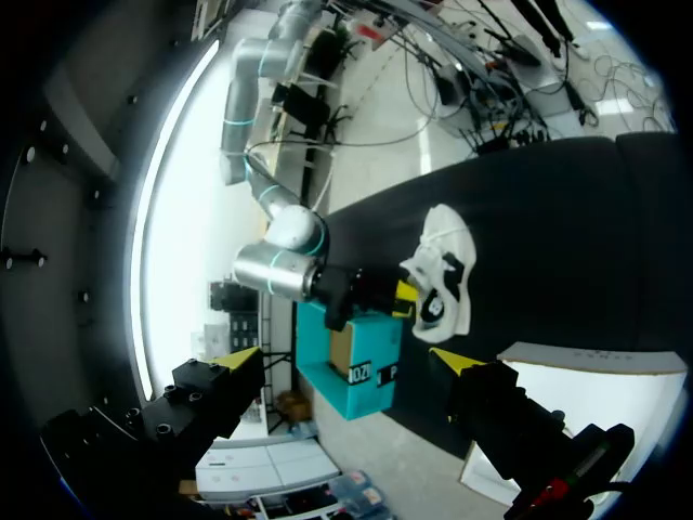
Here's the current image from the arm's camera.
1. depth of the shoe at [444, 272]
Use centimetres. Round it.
Depth: 41 cm.
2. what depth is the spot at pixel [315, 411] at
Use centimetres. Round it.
I'd estimate 275 cm.
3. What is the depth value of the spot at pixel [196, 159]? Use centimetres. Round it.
Around 250 cm.
